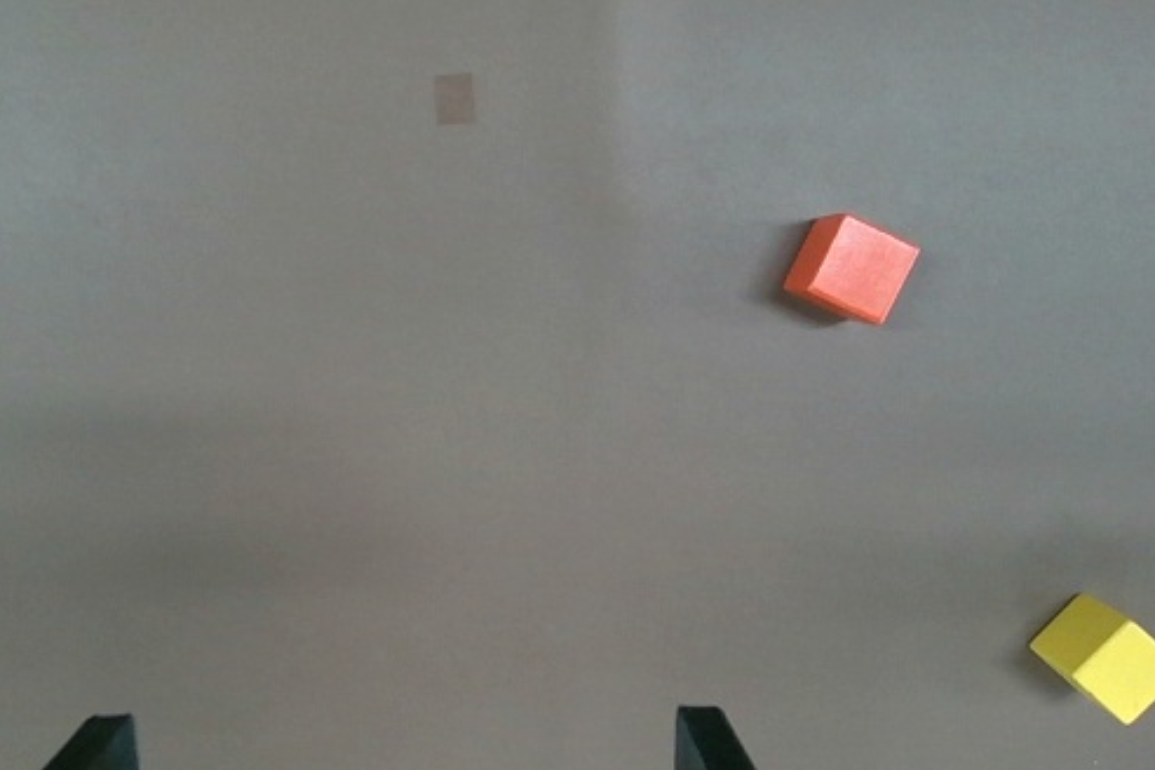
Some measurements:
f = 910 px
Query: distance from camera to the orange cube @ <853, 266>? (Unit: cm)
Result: Somewhere near 52.2 centimeters.
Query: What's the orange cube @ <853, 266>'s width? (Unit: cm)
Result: Probably around 6.5 centimeters.
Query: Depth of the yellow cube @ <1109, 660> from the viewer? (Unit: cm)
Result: The yellow cube @ <1109, 660> sits about 55.0 centimeters away.
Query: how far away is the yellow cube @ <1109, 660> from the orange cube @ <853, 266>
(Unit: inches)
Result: That's roughly 11.5 inches.
